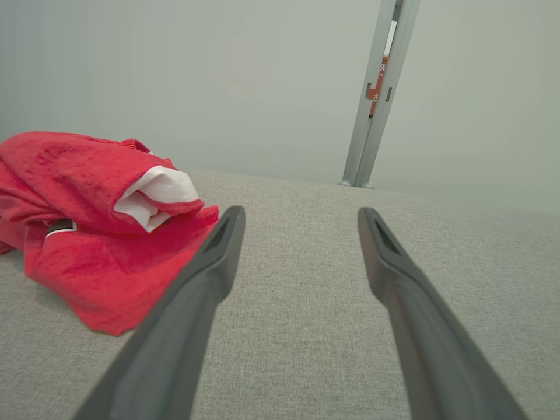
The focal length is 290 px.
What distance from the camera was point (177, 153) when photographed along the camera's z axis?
2.471 ft

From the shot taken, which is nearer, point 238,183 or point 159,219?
point 159,219

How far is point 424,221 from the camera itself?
15.09 inches

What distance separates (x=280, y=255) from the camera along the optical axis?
0.297 m

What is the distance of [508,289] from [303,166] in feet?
1.784

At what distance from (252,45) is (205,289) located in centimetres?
66.6

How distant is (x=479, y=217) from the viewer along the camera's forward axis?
416 millimetres

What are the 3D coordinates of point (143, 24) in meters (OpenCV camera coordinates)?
(-0.299, -0.406, 0.605)

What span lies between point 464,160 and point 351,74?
38.0cm

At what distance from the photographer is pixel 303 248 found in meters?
0.310

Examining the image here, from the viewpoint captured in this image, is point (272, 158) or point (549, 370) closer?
point (549, 370)

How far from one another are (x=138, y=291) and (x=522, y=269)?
40.1cm

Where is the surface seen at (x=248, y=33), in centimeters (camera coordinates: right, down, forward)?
(-6.9, -38.6, 60.6)

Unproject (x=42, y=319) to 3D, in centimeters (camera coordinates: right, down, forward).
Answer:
(-18.5, 8.5, 22.2)

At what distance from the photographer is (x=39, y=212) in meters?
0.221

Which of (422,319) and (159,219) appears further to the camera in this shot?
(159,219)

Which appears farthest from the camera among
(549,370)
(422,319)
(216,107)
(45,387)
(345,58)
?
(216,107)

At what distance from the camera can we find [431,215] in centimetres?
40.2

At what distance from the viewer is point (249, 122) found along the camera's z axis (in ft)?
2.309

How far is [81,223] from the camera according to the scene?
0.229m

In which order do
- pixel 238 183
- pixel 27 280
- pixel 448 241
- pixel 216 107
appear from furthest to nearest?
pixel 216 107 > pixel 238 183 > pixel 448 241 > pixel 27 280

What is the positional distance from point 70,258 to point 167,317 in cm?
20.4

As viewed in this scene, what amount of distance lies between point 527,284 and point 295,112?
0.559 meters
